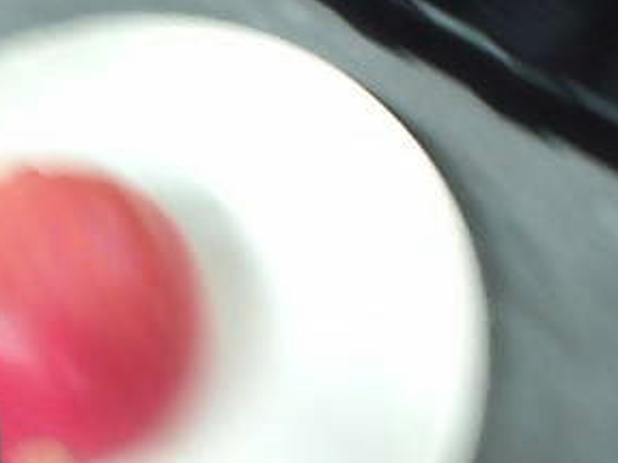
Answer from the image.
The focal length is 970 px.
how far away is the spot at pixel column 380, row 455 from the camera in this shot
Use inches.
9.1 inches
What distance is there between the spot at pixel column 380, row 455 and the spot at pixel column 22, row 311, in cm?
9.0 centimeters
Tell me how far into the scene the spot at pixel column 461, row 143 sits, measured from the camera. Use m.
0.280 meters
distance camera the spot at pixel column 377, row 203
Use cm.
26.2 centimeters
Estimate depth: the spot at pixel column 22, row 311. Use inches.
7.8 inches
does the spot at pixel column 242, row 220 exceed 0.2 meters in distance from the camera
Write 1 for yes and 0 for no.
1
